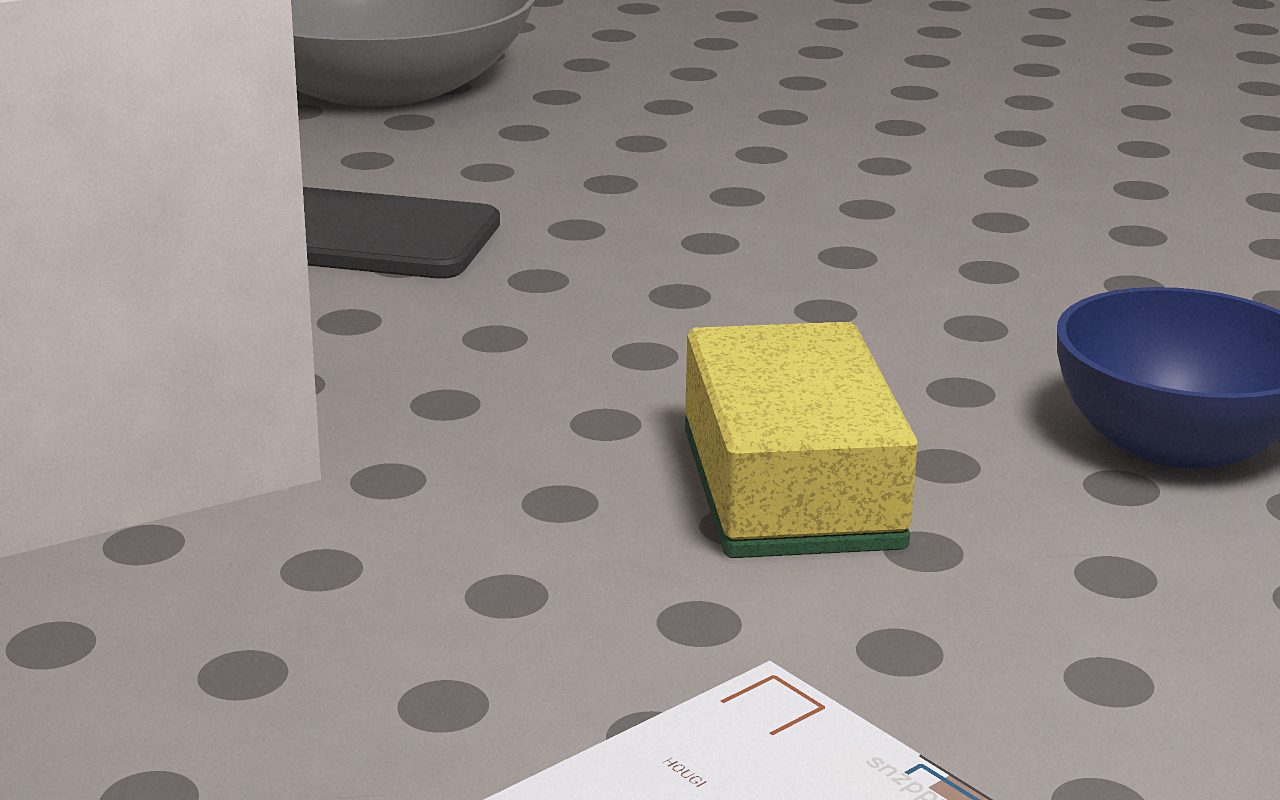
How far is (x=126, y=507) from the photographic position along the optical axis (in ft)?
2.091

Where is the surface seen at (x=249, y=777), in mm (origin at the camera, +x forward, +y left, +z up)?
(525, 101, -97)

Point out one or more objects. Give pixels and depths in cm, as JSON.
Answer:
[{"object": "sponge", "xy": [798, 440], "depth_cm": 61.5}]

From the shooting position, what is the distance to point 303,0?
3.578 feet

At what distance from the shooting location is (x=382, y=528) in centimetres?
64.2

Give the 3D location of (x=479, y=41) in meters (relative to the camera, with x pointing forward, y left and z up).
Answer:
(0.990, 0.078, 0.174)

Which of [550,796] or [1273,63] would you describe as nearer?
[550,796]

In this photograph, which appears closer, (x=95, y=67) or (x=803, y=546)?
(x=95, y=67)

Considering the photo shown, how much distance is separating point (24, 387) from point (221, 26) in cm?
12.2

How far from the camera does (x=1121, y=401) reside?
660mm

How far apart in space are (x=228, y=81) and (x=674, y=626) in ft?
0.679

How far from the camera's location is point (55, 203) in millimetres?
587

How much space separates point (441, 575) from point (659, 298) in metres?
0.225

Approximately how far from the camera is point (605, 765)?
1.469 feet

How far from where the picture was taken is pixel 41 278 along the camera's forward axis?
594 mm

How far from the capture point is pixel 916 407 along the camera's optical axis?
2.376 feet

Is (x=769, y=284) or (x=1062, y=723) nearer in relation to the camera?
(x=1062, y=723)

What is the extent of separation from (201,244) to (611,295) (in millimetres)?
230
